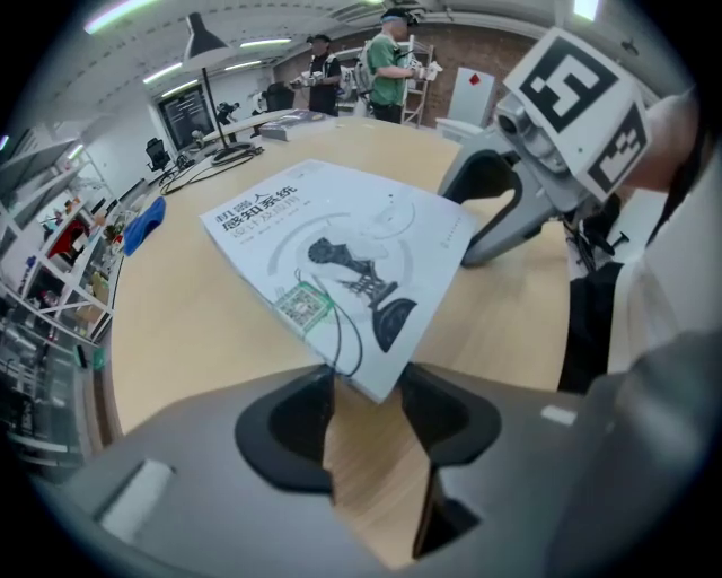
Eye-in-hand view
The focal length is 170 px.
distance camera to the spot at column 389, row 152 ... 30.0 cm
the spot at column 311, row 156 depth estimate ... 28.9 cm
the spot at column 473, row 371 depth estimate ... 10.3 cm
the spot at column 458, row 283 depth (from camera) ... 12.8 cm
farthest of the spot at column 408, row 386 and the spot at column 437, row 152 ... The spot at column 437, row 152
